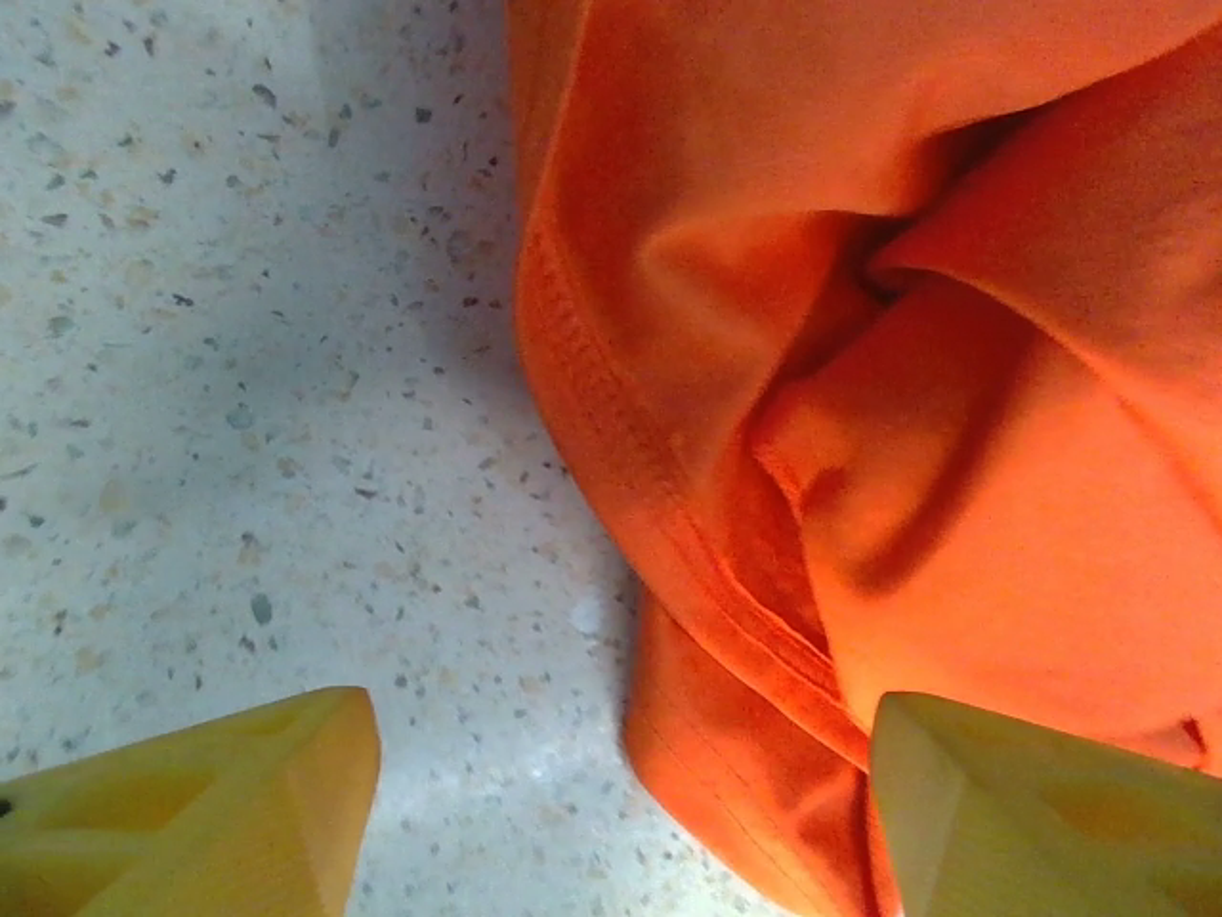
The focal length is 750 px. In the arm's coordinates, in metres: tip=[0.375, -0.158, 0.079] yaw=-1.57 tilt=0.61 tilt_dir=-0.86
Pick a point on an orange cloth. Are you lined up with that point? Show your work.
Orange cloth: at (871, 272)
Going straight down, the gripper lands at: (480, 606)
Gap right in the image ≈ 0.076 m
Gap up in the image ≈ 0.067 m
Image right, in the arm's axes = (cos(yaw), sin(yaw)) = (cos(-1.57), sin(-1.57)) = (0.001, -1.000)
Image up, in the arm's axes = (-sin(yaw), cos(yaw)) = (1.000, 0.001)
Move = gap right · image right + gap up · image up = 0.076 · (0.001, -1.000) + 0.067 · (1.000, 0.001) = (0.067, -0.076) m
New position = tip + move = (0.375, -0.158) + (0.067, -0.076) = (0.442, -0.234) m
Distance to move = √(0.067² + (-0.076)²) = 0.101 m
Lined up (within 0.02 m)? 0.101 ≥ 0.02, so no
